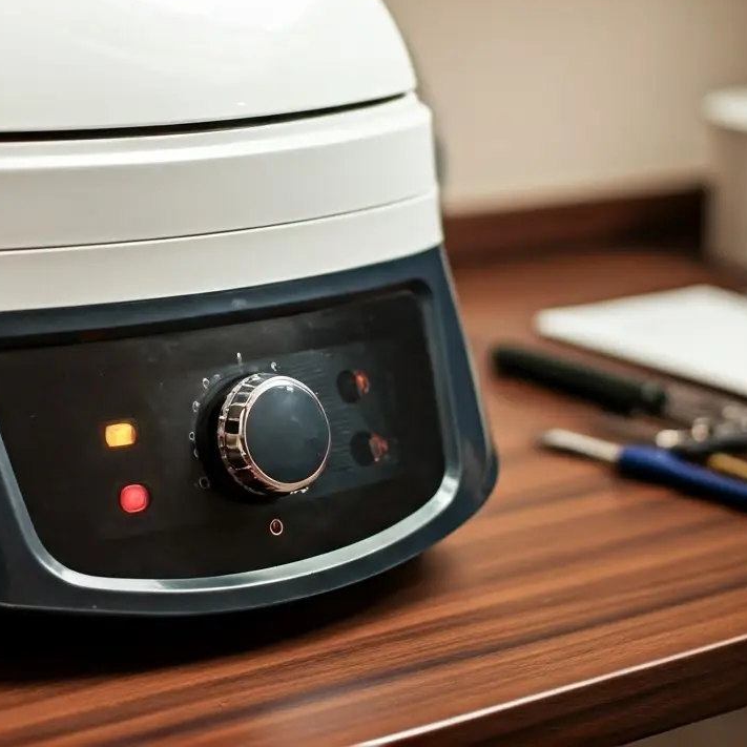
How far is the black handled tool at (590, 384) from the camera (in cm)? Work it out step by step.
Edges: (491, 358), (665, 406)
Actual size parallel to the image plane ~ 9.8 cm
Size in the image = sqrt((665 - 491)**2 + (406 - 358)**2) = 180 px
Focal length ~ 1550 px
Distance from the camera = focal length * actual size / size in the image = 1550 * 9.8 / 180 = 84.4 cm
